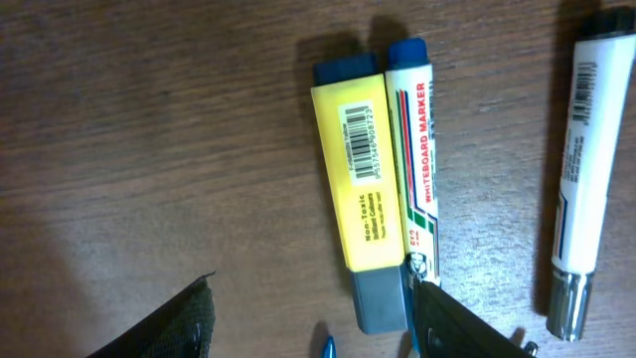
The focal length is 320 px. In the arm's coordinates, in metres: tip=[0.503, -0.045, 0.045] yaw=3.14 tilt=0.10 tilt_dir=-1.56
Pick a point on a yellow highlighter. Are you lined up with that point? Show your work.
Yellow highlighter: at (363, 199)
Spot straight below the gripper: (315, 217)
Gap right in the image ≈ 0.018 m
Gap up in the image ≈ 0.016 m
Image right, in the arm's axes = (cos(yaw), sin(yaw)) = (cos(3.14), sin(3.14)) = (-1.000, 0.002)
Image up, in the arm's axes = (-sin(yaw), cos(yaw)) = (-0.002, -1.000)
Move = gap right × image right + gap up × image up = 0.018 × (-1.000, 0.002) + 0.016 × (-0.002, -1.000) = (-0.018, -0.016) m
New position = tip + move = (0.503, -0.045) + (-0.018, -0.016) = (0.485, -0.061) m
Length of the move = √((-0.018)² + (-0.016)²) = 0.024 m
Lined up (within 0.02 m)? 0.024 ≥ 0.02, so no
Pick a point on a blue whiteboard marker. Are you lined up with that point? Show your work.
Blue whiteboard marker: at (412, 149)
Spot straight below the gripper: (315, 217)
Gap right in the image ≈ 0.035 m
Gap up in the image ≈ 0.036 m
Image right, in the arm's axes = (cos(yaw), sin(yaw)) = (cos(3.14), sin(3.14)) = (-1.000, 0.002)
Image up, in the arm's axes = (-sin(yaw), cos(yaw)) = (-0.002, -1.000)
Move = gap right × image right + gap up × image up = 0.035 × (-1.000, 0.002) + 0.036 × (-0.002, -1.000) = (-0.035, -0.036) m
New position = tip + move = (0.503, -0.045) + (-0.035, -0.036) = (0.468, -0.081) m
Length of the move = √((-0.035)² + (-0.036)²) = 0.050 m
Lined up (within 0.02 m)? 0.050 ≥ 0.02, so no
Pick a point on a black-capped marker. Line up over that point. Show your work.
Black-capped marker: at (582, 158)
Spot straight below the gripper: (315, 217)
Gap right in the image ≈ 0.101 m
Gap up in the image ≈ 0.032 m
Image right, in the arm's axes = (cos(yaw), sin(yaw)) = (cos(3.14), sin(3.14)) = (-1.000, 0.002)
Image up, in the arm's axes = (-sin(yaw), cos(yaw)) = (-0.002, -1.000)
Move = gap right × image right + gap up × image up = 0.101 × (-1.000, 0.002) + 0.032 × (-0.002, -1.000) = (-0.101, -0.032) m
New position = tip + move = (0.503, -0.045) + (-0.101, -0.032) = (0.402, -0.077) m
Length of the move = √((-0.101)² + (-0.032)²) = 0.106 m
Lined up already (within 0.02 m)? 0.106 ≥ 0.02, so no
